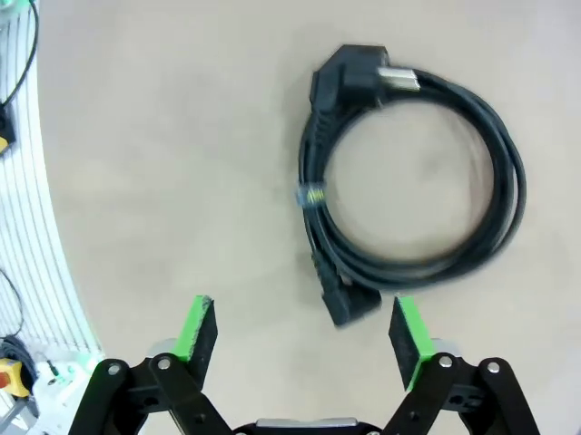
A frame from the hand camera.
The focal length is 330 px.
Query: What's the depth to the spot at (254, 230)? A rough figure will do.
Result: Looks like 22 cm.
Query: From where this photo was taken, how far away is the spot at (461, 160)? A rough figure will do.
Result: I'd say 19 cm.
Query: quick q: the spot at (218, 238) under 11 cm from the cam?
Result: No
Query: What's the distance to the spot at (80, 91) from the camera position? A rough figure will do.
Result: Its depth is about 20 cm.
